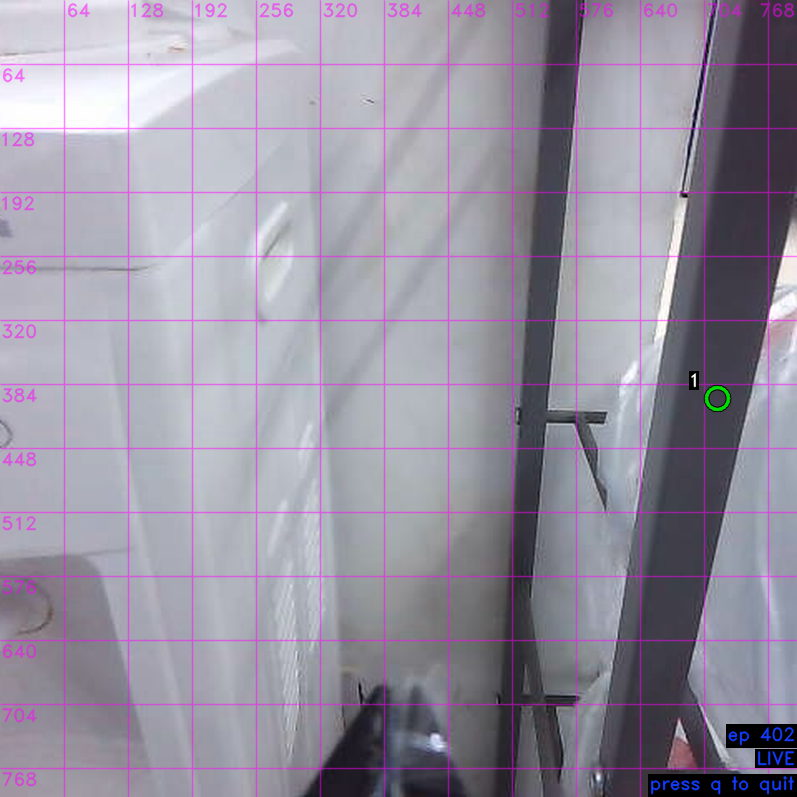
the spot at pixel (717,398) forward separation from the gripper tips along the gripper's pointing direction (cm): 10.6
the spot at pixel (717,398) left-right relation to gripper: right
